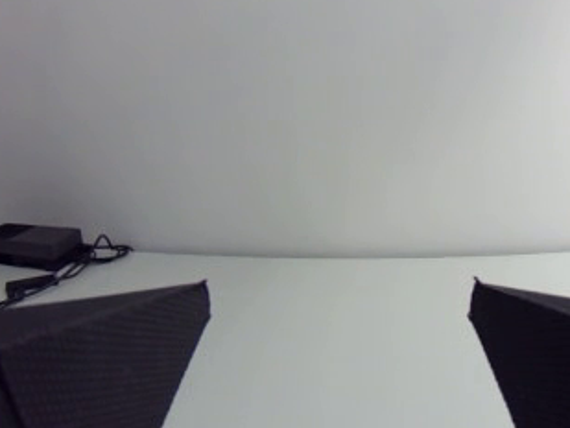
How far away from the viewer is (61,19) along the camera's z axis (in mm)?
728

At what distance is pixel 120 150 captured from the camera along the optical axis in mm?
796

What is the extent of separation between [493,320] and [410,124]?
0.687 meters

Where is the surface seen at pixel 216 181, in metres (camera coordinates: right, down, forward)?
(-0.131, -0.060, 0.795)

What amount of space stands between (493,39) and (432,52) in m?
0.128

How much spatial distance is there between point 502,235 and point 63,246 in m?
0.888

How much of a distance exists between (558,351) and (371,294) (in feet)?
1.961

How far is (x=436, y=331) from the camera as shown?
0.529 m

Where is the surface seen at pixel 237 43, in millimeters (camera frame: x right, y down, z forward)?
(-93, -307, 717)

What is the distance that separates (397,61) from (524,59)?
260 millimetres

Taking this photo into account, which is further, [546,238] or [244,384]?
[546,238]

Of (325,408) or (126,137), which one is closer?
(325,408)

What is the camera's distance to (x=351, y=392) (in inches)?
16.62

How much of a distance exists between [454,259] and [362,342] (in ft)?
1.164

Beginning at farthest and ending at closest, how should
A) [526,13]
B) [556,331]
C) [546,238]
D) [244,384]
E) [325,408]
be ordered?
[546,238] > [526,13] > [244,384] > [325,408] > [556,331]

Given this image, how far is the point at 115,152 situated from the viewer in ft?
2.619

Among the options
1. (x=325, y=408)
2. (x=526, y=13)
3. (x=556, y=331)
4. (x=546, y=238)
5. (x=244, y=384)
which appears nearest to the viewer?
(x=556, y=331)

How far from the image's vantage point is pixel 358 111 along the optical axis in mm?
733

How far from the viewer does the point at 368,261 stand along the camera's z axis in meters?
0.792

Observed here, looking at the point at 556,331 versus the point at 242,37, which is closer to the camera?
the point at 556,331

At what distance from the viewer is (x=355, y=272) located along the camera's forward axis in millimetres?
739

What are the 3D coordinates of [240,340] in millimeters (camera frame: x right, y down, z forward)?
(-61, 166, 535)

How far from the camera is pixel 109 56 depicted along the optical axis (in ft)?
2.438
